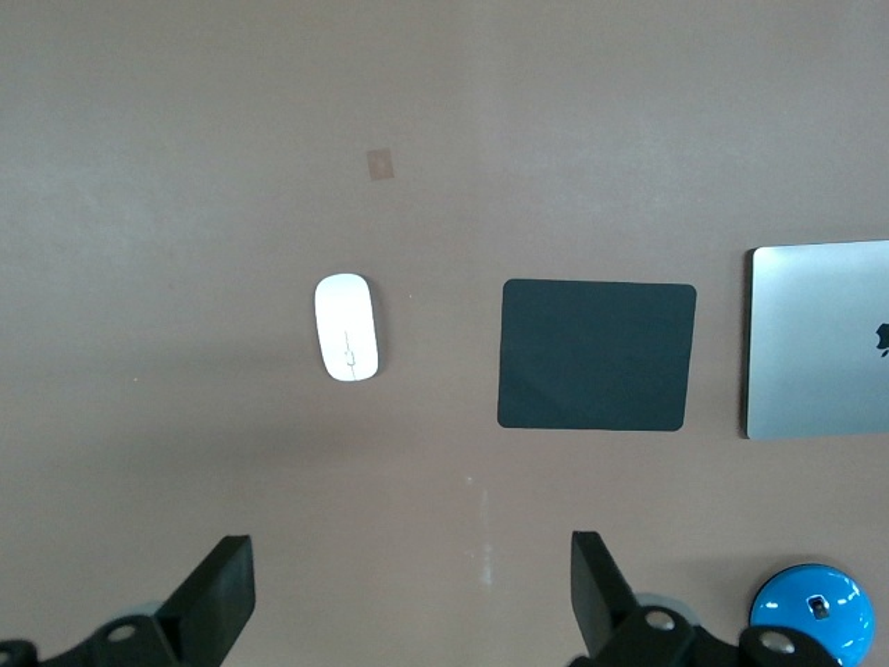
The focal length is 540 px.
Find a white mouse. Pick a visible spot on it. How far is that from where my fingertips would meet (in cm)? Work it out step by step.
Where the fingertips would meet: pixel (415, 543), depth ~ 16.4 cm
White mouse: pixel (343, 311), depth ~ 55.6 cm
Forward = object depth - fingertip depth = 55.6 - 16.4 = 39.2 cm
Right of the fingertips ~ -9.8 cm
Down from the fingertips ~ -9.1 cm
Straight-line distance = sqrt(forward**2 + right**2 + down**2) = sqrt(39.2**2 + (-9.8)**2 + (-9.1)**2) = 41.4 cm
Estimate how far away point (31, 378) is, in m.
0.575
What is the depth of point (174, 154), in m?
0.540
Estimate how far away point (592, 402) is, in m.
0.589
